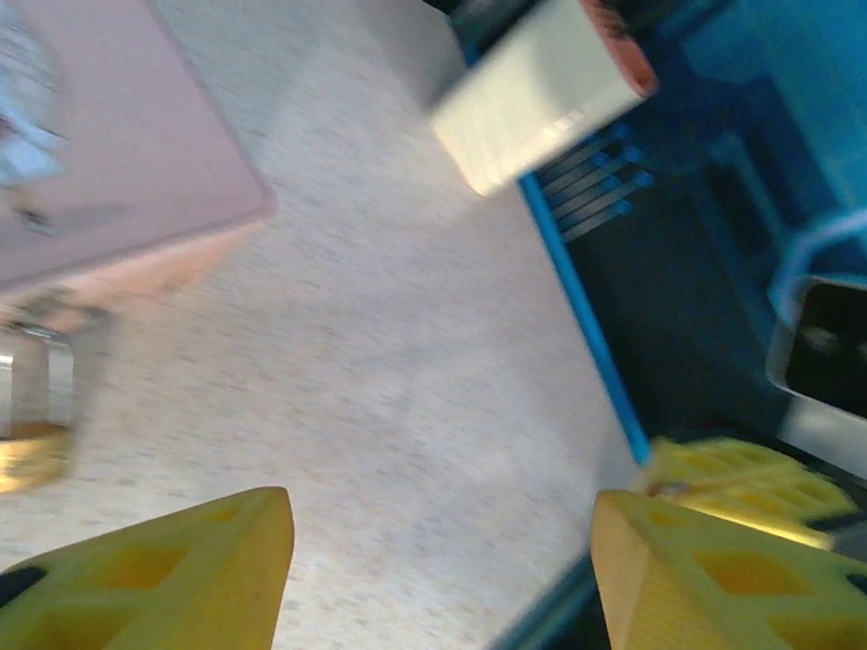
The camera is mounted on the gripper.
How long is a straight line from the fingertips to the padlock located at (x=30, y=454)?
=> 22.3 cm.
Give the horizontal offset in the image from the fingertips to the pink tin located at (x=109, y=149).
=> Left 14.3 cm.
Is the pink tin located at (x=109, y=149) still farther away than 7.6 cm along the line the tool tip is pointing?
=> Yes.
